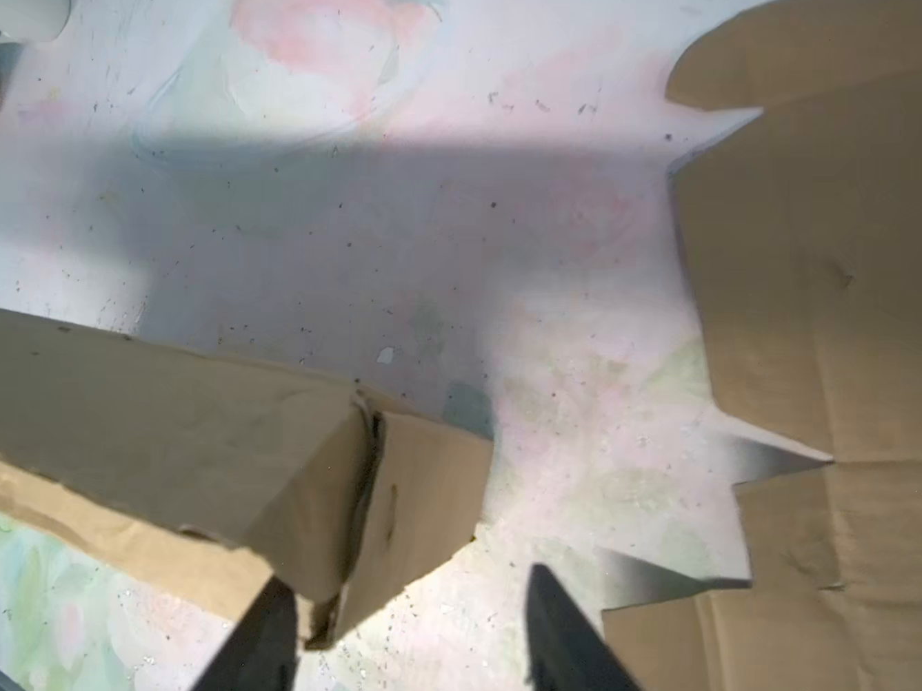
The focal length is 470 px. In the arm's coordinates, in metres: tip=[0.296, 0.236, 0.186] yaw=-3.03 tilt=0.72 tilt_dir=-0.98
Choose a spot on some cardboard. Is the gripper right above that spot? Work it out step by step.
Cardboard: pixel (211, 471)
Where the gripper would land: (520, 475)
Error right in the picture ≈ -0.032 m
Error up in the picture ≈ 0.024 m
Picture right, in the arm's axes = (cos(yaw), sin(yaw)) = (cos(-3.03), sin(-3.03)) = (-0.994, -0.111)
Picture up, in the arm's axes = (-sin(yaw), cos(yaw)) = (0.111, -0.994)
Move = error right × picture right + error up × picture up = -0.032 × (-0.994, -0.111) + 0.024 × (0.111, -0.994) = (0.034, -0.020) m
New position = tip + move = (0.296, 0.236) + (0.034, -0.020) = (0.330, 0.216) m
Length of the move = √(0.034² + (-0.020)²) = 0.039 m
Lined up (within 0.02 m)? 0.039 ≥ 0.02, so no
